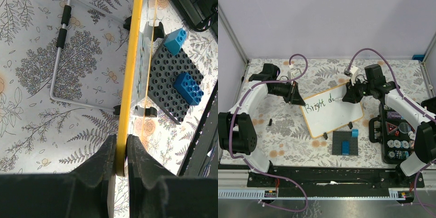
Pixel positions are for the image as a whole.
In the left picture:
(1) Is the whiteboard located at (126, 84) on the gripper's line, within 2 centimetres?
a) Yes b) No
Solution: b) No
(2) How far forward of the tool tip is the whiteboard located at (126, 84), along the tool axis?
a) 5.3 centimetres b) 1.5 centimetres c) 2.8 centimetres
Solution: b) 1.5 centimetres
